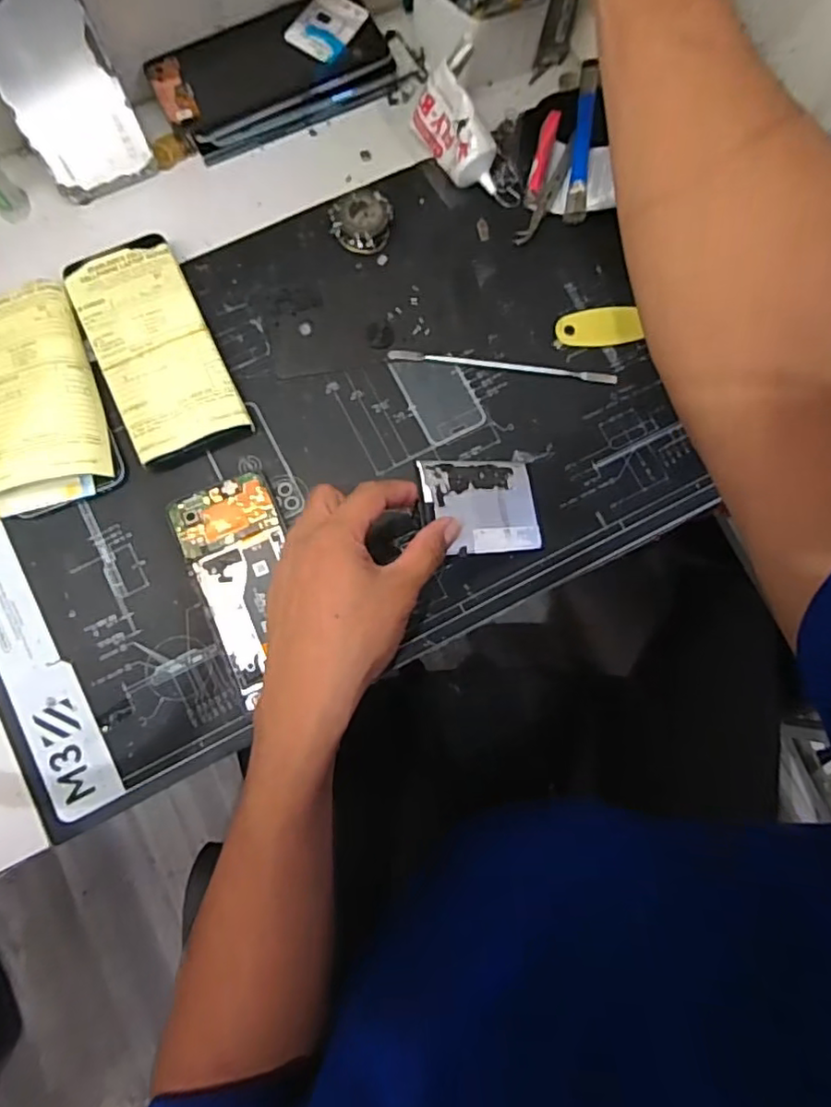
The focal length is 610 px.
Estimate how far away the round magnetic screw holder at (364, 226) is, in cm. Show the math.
Endpoints: (363, 188), (363, 256)
True size ≈ 5.2 cm
Apparent size = 256 − 188 = 68 px
Distance = focal length × true size ÷ apparent size = 610 × 5.2 ÷ 68 = 46.6 cm
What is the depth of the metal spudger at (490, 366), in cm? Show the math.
Endpoints: (387, 354), (617, 379)
True size ≈ 17.3 cm
Apparent size = √((617 − 387)² + (379 − 354)²) = 231 px
Distance = focal length × true size ÷ apparent size = 610 × 17.3 ÷ 231 = 45.7 cm
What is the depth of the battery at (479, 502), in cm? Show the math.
Endpoints: (420, 508), (535, 508)
True size ≈ 7.7 cm
Apparent size = 535 − 420 = 115 px
Distance = focal length × true size ÷ apparent size = 610 × 7.7 ÷ 115 = 40.8 cm
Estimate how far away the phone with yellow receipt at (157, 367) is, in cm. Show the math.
Endpoints: (113, 251), (197, 443)
True size ≈ 15.0 cm
Apparent size = √((197 − 113)² + (443 − 251)²) = 210 px
Distance = focal length × true size ÷ apparent size = 610 × 15.0 ÷ 210 = 43.6 cm
